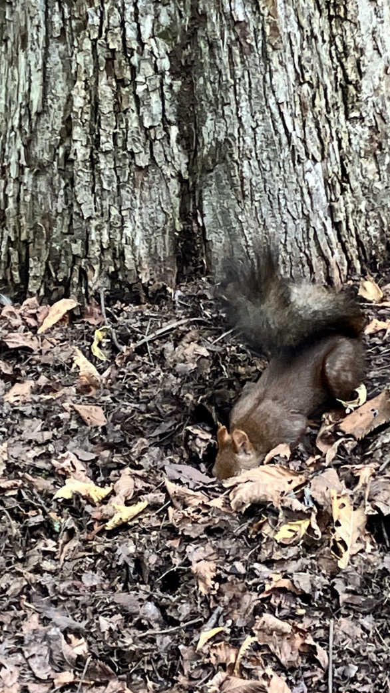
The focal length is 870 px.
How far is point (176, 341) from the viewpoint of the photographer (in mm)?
3646

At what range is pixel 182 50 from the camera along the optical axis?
3.34 metres

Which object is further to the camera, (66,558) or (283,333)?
(283,333)

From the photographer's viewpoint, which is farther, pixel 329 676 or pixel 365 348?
pixel 365 348

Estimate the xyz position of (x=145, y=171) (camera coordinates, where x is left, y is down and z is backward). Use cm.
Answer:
(20, -72, -353)

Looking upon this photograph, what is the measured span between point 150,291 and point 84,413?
669 mm

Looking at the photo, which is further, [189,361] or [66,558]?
[189,361]

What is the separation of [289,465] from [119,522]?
68cm

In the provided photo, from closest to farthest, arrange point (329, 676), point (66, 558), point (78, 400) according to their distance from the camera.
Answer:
point (329, 676) < point (66, 558) < point (78, 400)

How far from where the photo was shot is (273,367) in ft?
11.9

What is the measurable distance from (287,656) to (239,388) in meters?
1.39

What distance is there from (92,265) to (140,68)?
857 mm

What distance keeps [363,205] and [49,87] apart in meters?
1.38

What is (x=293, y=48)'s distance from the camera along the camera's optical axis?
329cm

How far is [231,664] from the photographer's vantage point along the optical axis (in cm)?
247

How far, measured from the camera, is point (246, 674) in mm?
2446

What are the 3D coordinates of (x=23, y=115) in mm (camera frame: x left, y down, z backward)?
(710, -956, -3559)

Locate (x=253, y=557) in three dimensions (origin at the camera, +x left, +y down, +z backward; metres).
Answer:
(-0.18, 0.67, -2.77)

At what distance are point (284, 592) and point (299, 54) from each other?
1.99 meters

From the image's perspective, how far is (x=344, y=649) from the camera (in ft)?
8.06

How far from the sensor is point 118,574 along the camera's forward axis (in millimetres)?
2773

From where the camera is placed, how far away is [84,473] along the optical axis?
3.13 m

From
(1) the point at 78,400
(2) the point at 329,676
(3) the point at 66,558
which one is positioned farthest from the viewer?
(1) the point at 78,400
